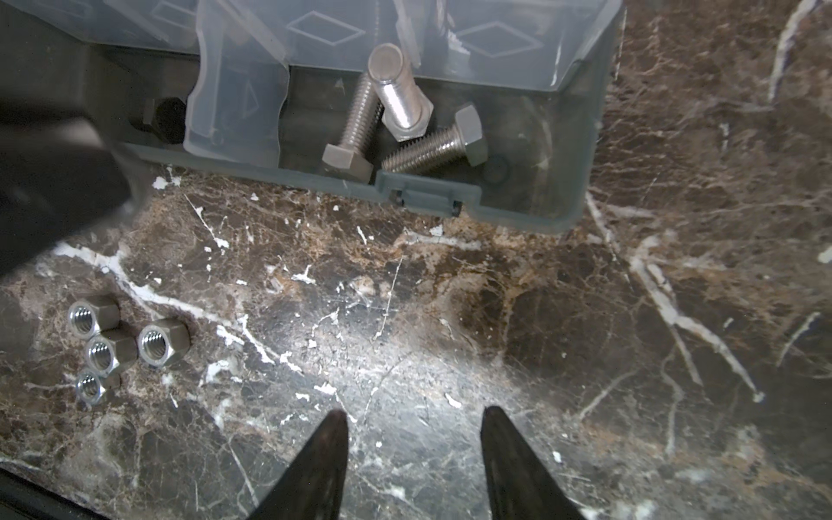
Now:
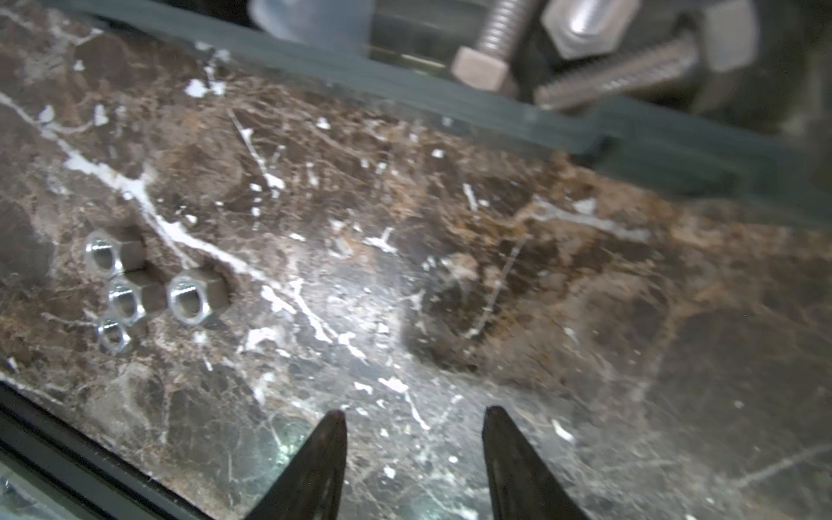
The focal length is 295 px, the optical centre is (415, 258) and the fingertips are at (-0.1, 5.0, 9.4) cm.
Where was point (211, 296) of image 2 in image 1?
[174, 339]
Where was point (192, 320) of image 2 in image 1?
[159, 361]
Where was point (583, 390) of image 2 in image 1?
[461, 365]
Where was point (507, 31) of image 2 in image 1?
[357, 131]
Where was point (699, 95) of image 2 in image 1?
[468, 157]
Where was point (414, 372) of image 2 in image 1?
[340, 375]
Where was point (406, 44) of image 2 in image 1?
[305, 139]
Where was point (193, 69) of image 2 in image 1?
[157, 169]
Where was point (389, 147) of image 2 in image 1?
[302, 208]
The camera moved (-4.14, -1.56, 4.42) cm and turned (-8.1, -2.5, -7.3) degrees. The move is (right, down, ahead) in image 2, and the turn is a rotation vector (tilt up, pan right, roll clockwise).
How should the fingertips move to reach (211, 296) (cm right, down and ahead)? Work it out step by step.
In image 1: (174, 339)
Lens distortion: small, but non-square pixels can throw off triangulation
Depth ~ 14.1 cm
Right of the camera = (x - centre x) * depth / focal length = (211 - 415) * 14.1 / 295 = -9.8 cm
Down from the camera = (y - centre y) * depth / focal length = (296 - 258) * 14.1 / 295 = 1.8 cm
Offset = (right, down, depth) - fingertips = (-9.8, 1.8, 14.1) - (-0.1, 5.0, 9.4) = (-9.7, -3.2, 4.7) cm
If I closed now, would that point be between the fingertips? no
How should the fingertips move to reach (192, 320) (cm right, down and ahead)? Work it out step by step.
In image 1: (159, 361)
Lens distortion: small, but non-square pixels can throw off triangulation
Depth ~ 14.2 cm
Right of the camera ~ -10.8 cm
Down from the camera ~ 2.8 cm
Offset = (right, down, depth) - fingertips = (-10.8, 2.8, 14.2) - (-0.1, 5.0, 9.4) = (-10.7, -2.2, 4.8) cm
If I closed now, would that point be between the fingertips? no
